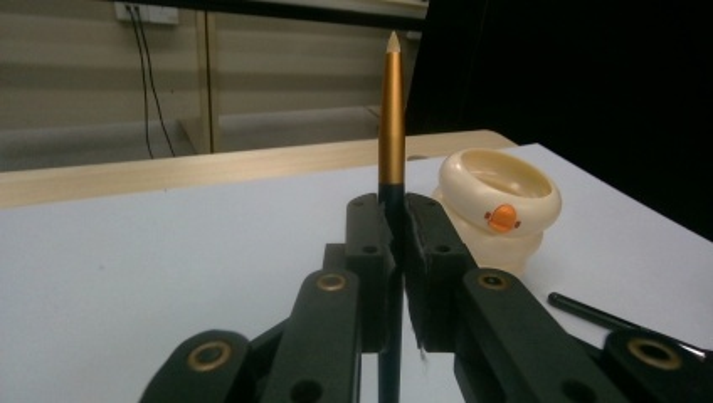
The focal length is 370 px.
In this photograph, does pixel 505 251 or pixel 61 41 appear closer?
pixel 505 251

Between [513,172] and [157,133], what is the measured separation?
1426mm

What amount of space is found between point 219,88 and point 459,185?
1.387 m

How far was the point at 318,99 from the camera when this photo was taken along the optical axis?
1714mm

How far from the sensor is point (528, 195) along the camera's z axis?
318 mm

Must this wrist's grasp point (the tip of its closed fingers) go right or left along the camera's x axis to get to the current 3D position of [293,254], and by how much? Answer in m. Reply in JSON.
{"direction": "left", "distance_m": 0.065}

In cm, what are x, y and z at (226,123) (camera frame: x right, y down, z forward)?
(-55.7, -33.7, 155.2)

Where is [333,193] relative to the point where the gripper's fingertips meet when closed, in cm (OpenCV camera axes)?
(-3.5, -1.7, 29.5)

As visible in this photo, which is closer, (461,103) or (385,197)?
(385,197)

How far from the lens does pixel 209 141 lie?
152.8 centimetres

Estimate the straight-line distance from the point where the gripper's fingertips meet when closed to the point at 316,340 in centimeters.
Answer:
6.2

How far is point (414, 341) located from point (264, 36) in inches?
56.43

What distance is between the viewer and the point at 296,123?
1727 mm

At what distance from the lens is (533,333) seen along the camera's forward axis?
55mm

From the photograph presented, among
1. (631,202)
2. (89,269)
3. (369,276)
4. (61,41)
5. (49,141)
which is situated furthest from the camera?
(49,141)

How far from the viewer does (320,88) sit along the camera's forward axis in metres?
1.681

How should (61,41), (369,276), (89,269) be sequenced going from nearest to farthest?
(369,276) < (89,269) < (61,41)

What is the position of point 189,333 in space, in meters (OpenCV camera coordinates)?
(-0.112, 0.088, 0.243)

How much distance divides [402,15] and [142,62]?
900mm

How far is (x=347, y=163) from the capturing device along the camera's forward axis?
51.1 cm

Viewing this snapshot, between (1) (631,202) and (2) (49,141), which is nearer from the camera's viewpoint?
(1) (631,202)

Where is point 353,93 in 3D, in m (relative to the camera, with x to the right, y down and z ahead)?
(-0.014, -0.538, 1.793)

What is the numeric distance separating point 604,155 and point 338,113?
1178mm

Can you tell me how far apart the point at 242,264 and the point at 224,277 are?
0.020 m

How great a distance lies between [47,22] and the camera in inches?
41.29

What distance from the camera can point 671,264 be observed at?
420 mm

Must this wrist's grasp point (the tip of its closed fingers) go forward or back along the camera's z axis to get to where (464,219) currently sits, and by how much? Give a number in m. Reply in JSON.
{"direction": "forward", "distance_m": 0.181}
